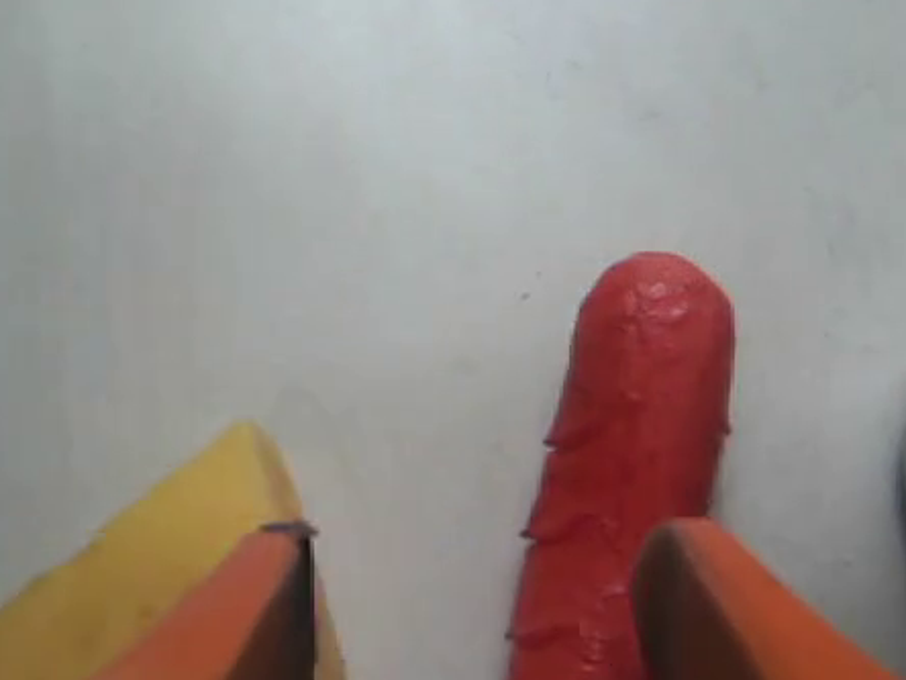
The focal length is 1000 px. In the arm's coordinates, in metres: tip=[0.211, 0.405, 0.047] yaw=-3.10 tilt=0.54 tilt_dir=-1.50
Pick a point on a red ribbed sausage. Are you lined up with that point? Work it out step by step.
Red ribbed sausage: pixel (631, 495)
Going straight down, the gripper lands at: (491, 568)
Offset right in the image ≈ 0.023 m
Offset up in the image ≈ 0.013 m
Image right, in the arm's axes = (cos(yaw), sin(yaw)) = (cos(-3.10), sin(-3.10)) = (-0.999, -0.042)
Image up, in the arm's axes = (-sin(yaw), cos(yaw)) = (0.042, -0.999)
Move = offset right × image right + offset up × image up = 0.023 × (-0.999, -0.042) + 0.013 × (0.042, -0.999) = (-0.022, -0.014) m
Target = tip + move = (0.211, 0.405) + (-0.022, -0.014) = (0.189, 0.391) m
Distance to move = √((-0.022)² + (-0.014)²) = 0.026 m
Lined up (within 0.02 m)? 0.026 ≥ 0.02, so no
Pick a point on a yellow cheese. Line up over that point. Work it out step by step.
Yellow cheese: pixel (149, 595)
Going straight down, the gripper lands at: (491, 568)
Offset right in the image ≈ -0.048 m
Offset up in the image ≈ -0.002 m
Image right, in the arm's axes = (cos(yaw), sin(yaw)) = (cos(-3.10), sin(-3.10)) = (-0.999, -0.042)
Image up, in the arm's axes = (-sin(yaw), cos(yaw)) = (0.042, -0.999)
Move = offset right × image right + offset up × image up = -0.048 × (-0.999, -0.042) + (-0.002) × (0.042, -0.999) = (0.048, 0.004) m
Target = tip + move = (0.211, 0.405) + (0.048, 0.004) = (0.259, 0.409) m
Distance to move = √(0.048² + 0.004²) = 0.048 m
Lined up before the move (within 0.02 m)? 0.048 ≥ 0.02, so no
